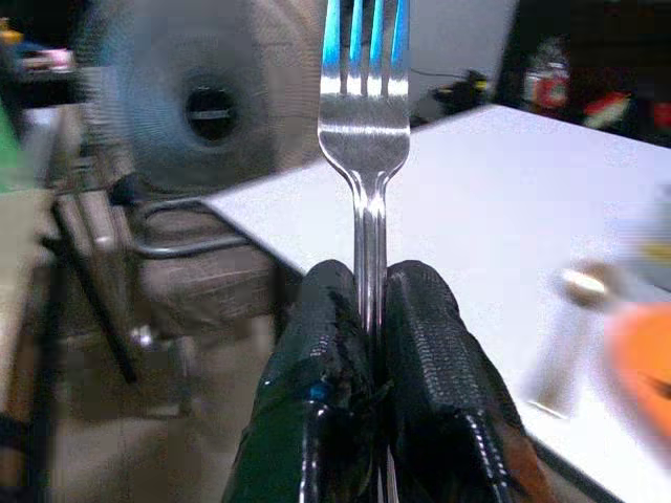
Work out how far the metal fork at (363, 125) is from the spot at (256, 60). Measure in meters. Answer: 0.799
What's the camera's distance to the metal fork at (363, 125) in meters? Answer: 0.114
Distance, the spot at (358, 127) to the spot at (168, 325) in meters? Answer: 0.807
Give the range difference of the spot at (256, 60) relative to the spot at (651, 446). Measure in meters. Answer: 0.567
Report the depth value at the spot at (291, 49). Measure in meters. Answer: 0.833
